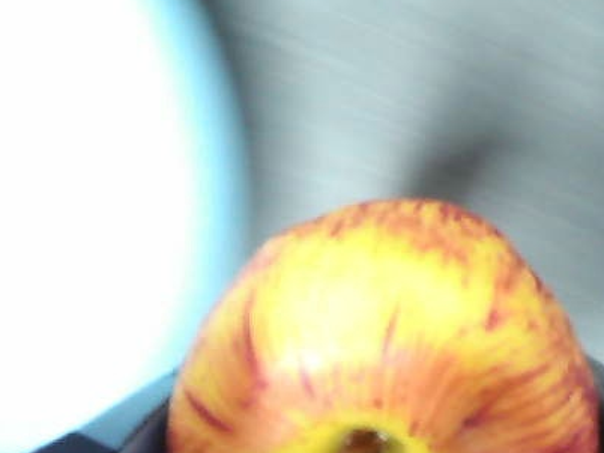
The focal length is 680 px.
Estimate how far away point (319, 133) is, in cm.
18.3
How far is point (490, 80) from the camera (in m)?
0.176
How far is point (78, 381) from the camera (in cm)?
19.5
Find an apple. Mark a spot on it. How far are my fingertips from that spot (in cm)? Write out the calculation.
Where the fingertips would meet: at (388, 369), depth ~ 13.4 cm
Apple: at (385, 387), depth ~ 8.4 cm
Ahead = object depth - fingertip depth = 8.4 - 13.4 = -5.0 cm
Right of the fingertips ~ 0.0 cm
Down from the fingertips ~ -0.8 cm
Total distance = sqrt(ahead**2 + right**2 + down**2) = sqrt((-5.0)**2 + 0.0**2 + (-0.8)**2) = 5.1 cm
